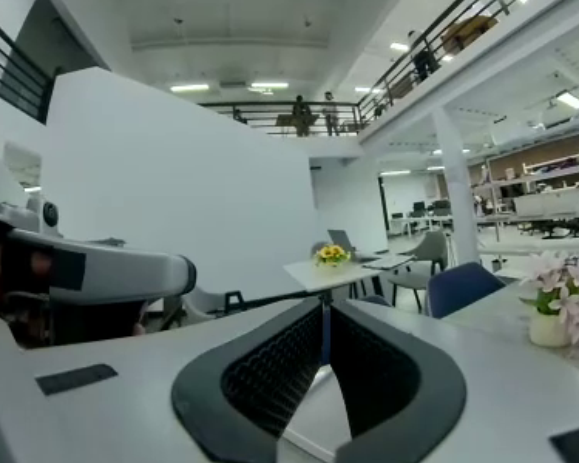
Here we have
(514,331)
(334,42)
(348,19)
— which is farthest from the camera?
(334,42)

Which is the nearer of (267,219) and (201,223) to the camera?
(201,223)

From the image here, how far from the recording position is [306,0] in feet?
12.040

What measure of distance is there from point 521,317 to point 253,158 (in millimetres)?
2781

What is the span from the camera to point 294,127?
4.965 m

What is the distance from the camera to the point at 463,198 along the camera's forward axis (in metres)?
2.442

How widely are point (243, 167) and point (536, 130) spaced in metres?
3.289

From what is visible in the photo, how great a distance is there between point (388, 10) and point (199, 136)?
4.124 metres

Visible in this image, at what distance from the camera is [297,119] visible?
4784 mm

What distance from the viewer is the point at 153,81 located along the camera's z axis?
19.775 feet

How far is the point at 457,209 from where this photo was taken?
8.462ft

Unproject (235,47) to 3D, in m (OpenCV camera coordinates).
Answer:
(-1.616, -4.809, 5.002)

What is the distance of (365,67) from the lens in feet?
17.830

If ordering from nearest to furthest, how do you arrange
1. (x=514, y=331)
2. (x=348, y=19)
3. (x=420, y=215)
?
(x=514, y=331) < (x=348, y=19) < (x=420, y=215)

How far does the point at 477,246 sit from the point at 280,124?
443.8 cm

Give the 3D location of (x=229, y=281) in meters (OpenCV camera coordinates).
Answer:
(-0.660, 0.554, 2.578)

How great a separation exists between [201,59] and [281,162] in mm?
5211

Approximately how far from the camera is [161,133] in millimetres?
2159

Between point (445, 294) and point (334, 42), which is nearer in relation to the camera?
point (445, 294)

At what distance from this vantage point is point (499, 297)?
58.6 cm

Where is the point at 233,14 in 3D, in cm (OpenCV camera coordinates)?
(-151.1, -495.8, 401.9)

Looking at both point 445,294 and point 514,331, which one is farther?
point 445,294

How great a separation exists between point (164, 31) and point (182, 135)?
4.800 m
